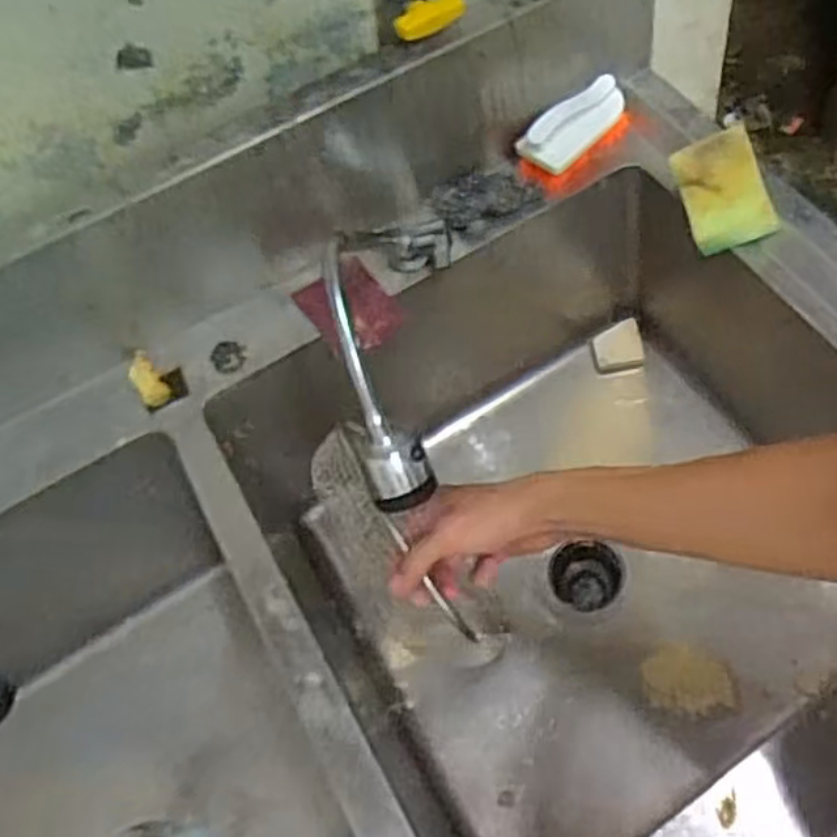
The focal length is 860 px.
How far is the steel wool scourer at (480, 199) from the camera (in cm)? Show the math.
Edges: (437, 219), (531, 182)
True span across the line of sight ≈ 10.4 cm
Span in pixels = √((531 − 437)² + (219 − 182)²) = 101 px
Distance = focal length × true span / span in pixels = 860 × 10.4 / 101 = 88.6 cm
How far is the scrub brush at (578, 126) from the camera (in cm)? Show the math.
Edges: (524, 178), (620, 85)
True span across the line of sight ≈ 14.1 cm
Span in pixels = √((620 − 524)² + (178 − 85)²) = 134 px
Distance = focal length × true span / span in pixels = 860 × 14.1 / 134 = 90.5 cm
